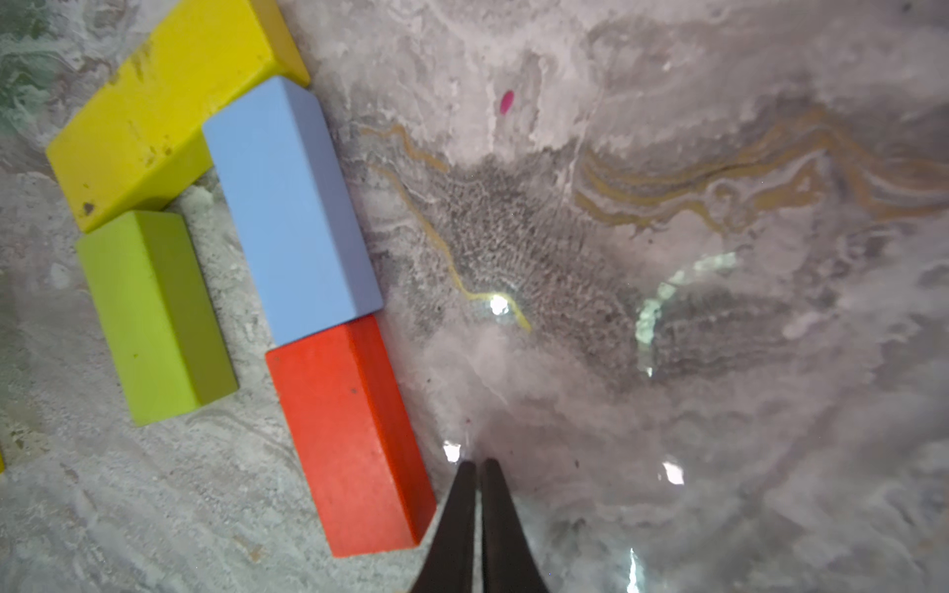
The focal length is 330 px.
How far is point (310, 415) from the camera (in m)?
0.093
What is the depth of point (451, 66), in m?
0.087
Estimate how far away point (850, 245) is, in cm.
7.1
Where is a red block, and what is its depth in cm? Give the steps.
Pixel: (349, 431)
Edge pixels: (319, 333), (391, 550)
Size in pixels = √((391 − 319)² + (550 − 333)²) = 229 px
Real size ≈ 5.9 cm
Distance = focal length × real size / size in pixels = 330 × 5.9 / 229 = 8.5 cm
